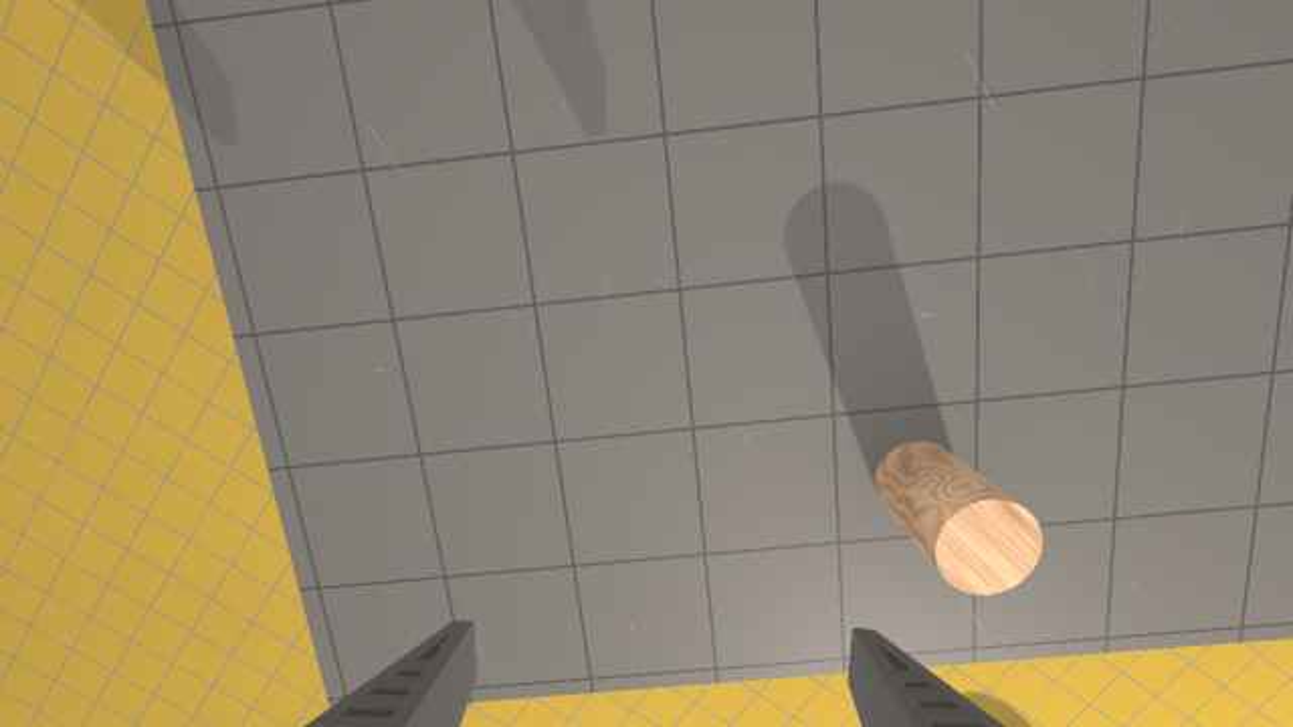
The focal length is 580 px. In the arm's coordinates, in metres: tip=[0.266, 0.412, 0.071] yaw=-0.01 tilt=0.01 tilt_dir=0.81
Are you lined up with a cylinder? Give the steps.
Cylinder: at (958, 517)
Where the gripper would land: (660, 515)
Offset right in the image: about 0.072 m
Offset up in the image: about 0.021 m
Image right, in the arm's axes = (cos(yaw), sin(yaw)) = (cos(-0.01), sin(-0.01)) = (1.000, -0.010)
Image up, in the arm's axes = (-sin(yaw), cos(yaw)) = (0.010, 1.000)
Move = offset right * image right + offset up * image up = 0.072 * (1.000, -0.010) + 0.021 * (0.010, 1.000) = (0.072, 0.020) m
Goal = tip + move = (0.266, 0.412) + (0.072, 0.020) = (0.338, 0.432) m
Distance to move = sqrt(0.072^2 + 0.020^2) = 0.075 m
Lined up (within 0.02 m)? 0.075 >= 0.02, so no
